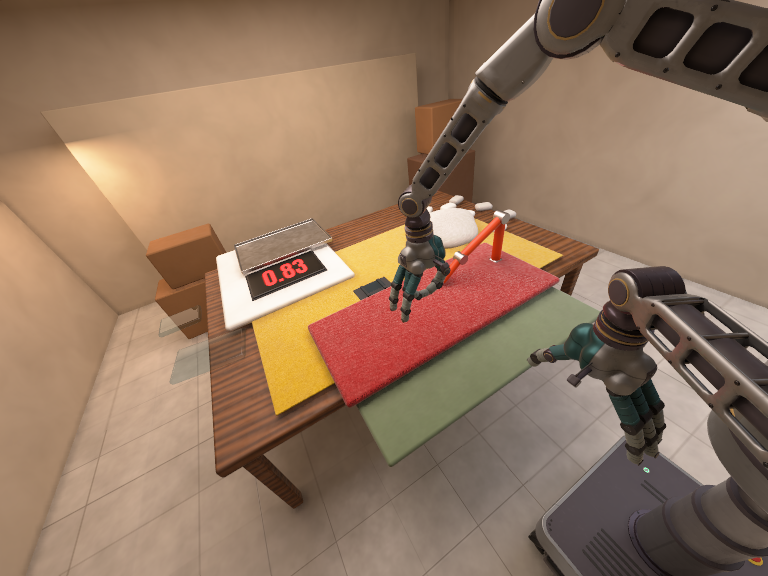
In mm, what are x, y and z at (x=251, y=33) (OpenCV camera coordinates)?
(-1186, -2277, 2461)

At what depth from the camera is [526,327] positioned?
1.241 meters

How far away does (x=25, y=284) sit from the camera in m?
2.088

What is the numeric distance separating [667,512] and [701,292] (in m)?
2.191

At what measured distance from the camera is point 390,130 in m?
3.208

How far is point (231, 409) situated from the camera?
1.141 metres

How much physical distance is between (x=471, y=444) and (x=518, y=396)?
0.441 metres

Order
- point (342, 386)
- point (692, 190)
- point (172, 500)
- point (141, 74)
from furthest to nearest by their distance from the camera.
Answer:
point (141, 74)
point (692, 190)
point (172, 500)
point (342, 386)

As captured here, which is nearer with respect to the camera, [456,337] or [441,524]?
[456,337]

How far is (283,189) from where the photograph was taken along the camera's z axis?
115.96 inches

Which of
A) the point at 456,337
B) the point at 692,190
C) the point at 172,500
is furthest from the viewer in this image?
the point at 692,190

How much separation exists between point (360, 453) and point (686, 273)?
9.672 ft

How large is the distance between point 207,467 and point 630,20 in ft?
7.782

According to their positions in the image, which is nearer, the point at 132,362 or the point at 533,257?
the point at 533,257

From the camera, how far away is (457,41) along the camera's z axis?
323.7 centimetres

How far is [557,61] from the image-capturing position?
2468mm

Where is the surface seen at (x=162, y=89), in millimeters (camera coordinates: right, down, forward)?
(-1900, -1702, 2359)

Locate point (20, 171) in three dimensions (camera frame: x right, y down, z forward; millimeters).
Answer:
(-2899, -929, 2194)

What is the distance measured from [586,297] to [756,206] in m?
1.111

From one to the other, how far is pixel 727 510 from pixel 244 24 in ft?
12.930

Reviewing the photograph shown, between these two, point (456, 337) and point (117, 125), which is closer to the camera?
point (456, 337)

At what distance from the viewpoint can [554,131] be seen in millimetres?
2723

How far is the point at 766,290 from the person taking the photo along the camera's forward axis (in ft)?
6.392
